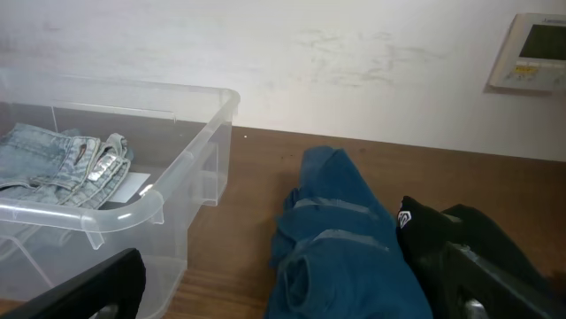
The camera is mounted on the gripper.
approach-axis distance from fingertips to the container near column 172, row 119: 336 millimetres
TCP correction for the teal garment near column 347, row 278: Right 46 millimetres / down 88 millimetres
lateral correction for the container near column 172, row 119: Left
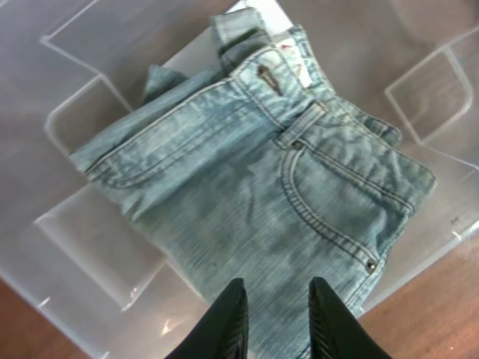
approach-axis distance from fingertips to the blue jeans near column 258, row 178: 158 millimetres
lateral correction for the blue jeans near column 258, row 178: Left
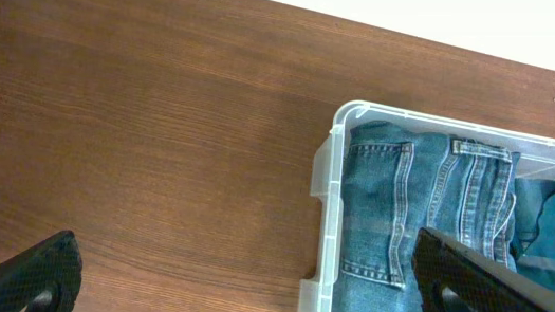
approach-axis distance from fingertips to the blue jeans near column 428, row 179: 224 millimetres
lateral correction for the blue jeans near column 428, row 179: Right
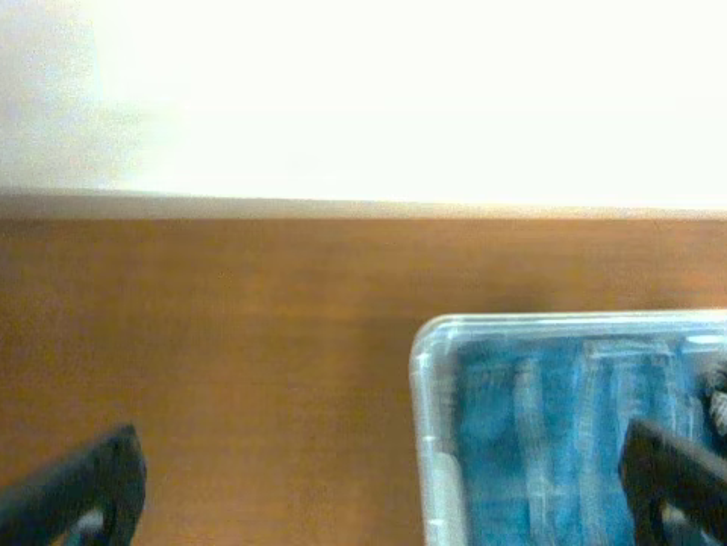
approach-axis distance from fingertips to the jeans near column 555, row 393: 215 millimetres
lateral correction for the jeans near column 555, row 393: Right
